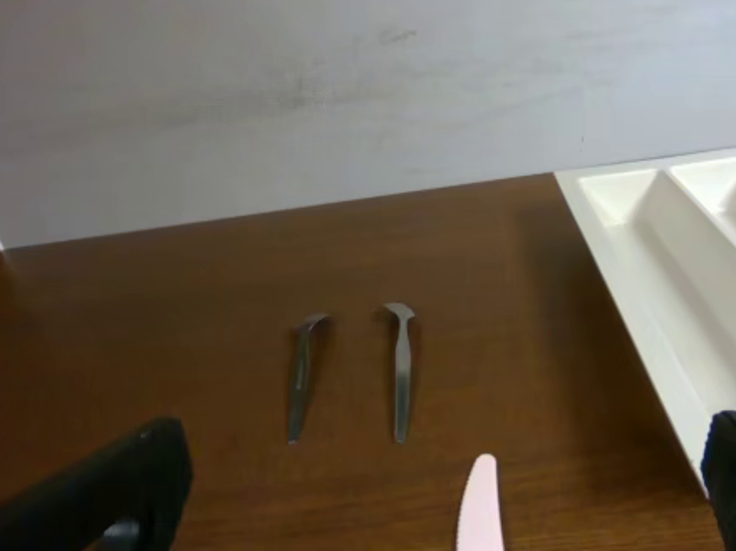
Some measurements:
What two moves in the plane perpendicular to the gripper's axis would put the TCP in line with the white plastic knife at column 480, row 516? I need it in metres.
It's 0.015m to the right and 0.162m down.

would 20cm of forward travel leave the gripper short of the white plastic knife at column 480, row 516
no

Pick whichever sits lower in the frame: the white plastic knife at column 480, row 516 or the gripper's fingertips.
In the frame, the white plastic knife at column 480, row 516 appears lower than the gripper's fingertips.

